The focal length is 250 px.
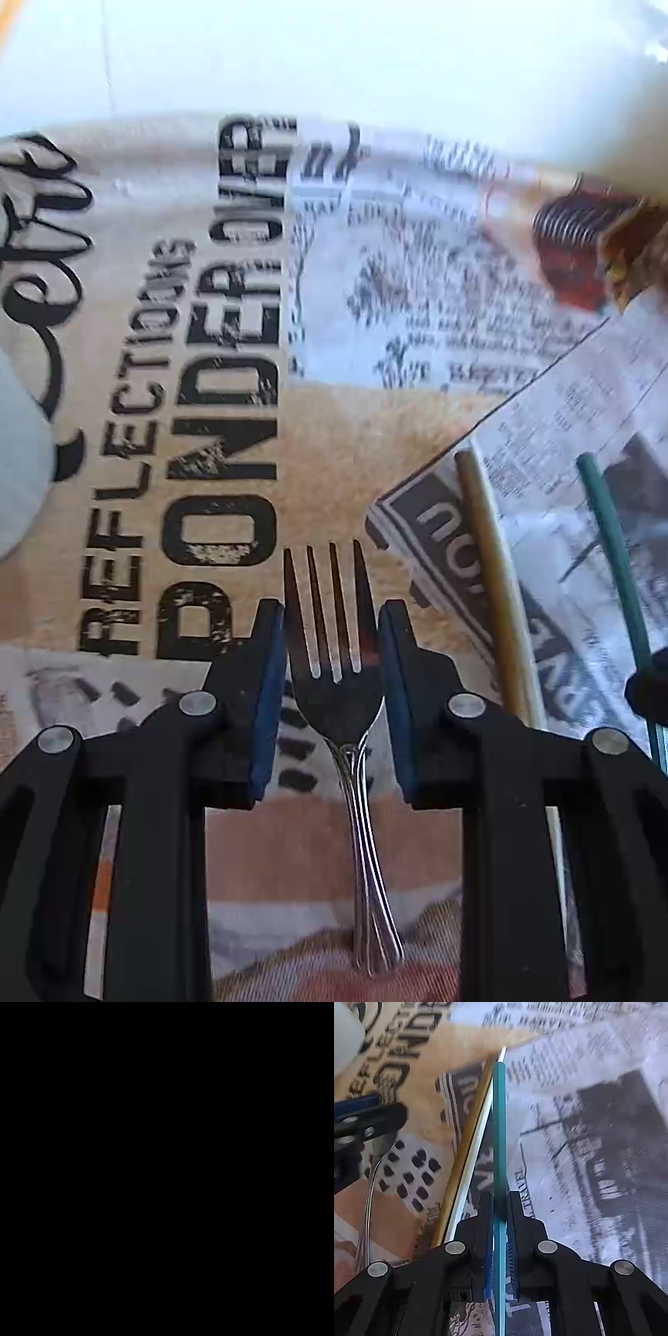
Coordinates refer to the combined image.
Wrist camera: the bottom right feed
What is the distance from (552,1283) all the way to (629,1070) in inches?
5.85

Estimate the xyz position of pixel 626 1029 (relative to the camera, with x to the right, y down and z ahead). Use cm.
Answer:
(10.2, -10.8, 15.4)

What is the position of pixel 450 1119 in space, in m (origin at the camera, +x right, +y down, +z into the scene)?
(-0.036, -0.034, 0.167)

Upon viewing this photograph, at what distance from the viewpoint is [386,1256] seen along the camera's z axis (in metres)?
0.16

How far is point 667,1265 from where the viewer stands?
0.12 meters

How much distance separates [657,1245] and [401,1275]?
13.6 cm

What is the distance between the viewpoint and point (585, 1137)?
0.14 meters

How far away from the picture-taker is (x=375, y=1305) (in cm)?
5.4

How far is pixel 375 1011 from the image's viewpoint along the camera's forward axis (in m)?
0.22

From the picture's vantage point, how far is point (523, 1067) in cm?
16.4

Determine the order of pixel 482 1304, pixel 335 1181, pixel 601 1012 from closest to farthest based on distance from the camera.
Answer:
pixel 335 1181 < pixel 482 1304 < pixel 601 1012

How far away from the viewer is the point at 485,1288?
0.236 ft

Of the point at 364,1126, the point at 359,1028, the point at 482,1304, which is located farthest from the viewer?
the point at 359,1028

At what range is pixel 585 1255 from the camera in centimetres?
13.0

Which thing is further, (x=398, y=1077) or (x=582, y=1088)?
(x=398, y=1077)

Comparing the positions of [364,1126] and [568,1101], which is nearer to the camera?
[364,1126]

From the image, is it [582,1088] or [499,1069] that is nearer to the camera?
[499,1069]

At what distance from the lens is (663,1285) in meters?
0.12

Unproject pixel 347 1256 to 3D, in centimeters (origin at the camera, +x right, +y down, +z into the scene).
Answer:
(-12.2, 7.4, 16.2)

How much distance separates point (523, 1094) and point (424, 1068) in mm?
87

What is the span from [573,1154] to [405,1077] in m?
0.15

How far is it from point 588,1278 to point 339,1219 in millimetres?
191

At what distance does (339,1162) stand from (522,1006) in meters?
0.19
